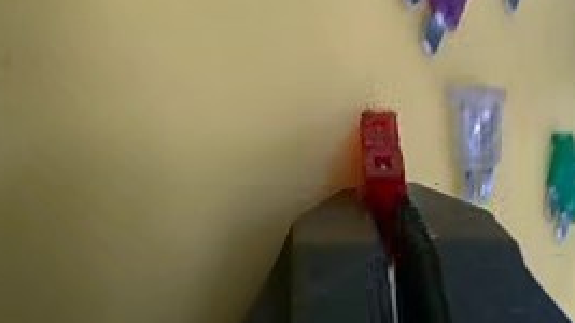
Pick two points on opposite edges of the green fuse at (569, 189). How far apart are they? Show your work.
Physical size ≈ 2.1 cm
Opposite edges: (569, 134), (569, 229)
Size in pixels = 229 - 134 = 95 px
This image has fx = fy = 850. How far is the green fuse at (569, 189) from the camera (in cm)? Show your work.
Depth = focal length * physical size / size in pixels = 850 * 2.1 / 95 = 18.8 cm
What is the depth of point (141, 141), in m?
0.077
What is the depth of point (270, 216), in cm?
9.3
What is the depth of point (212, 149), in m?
0.085
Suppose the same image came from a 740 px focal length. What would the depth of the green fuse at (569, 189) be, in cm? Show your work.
Depth = focal length * physical size / size in pixels = 740 * 2.1 / 95 = 16.4 cm
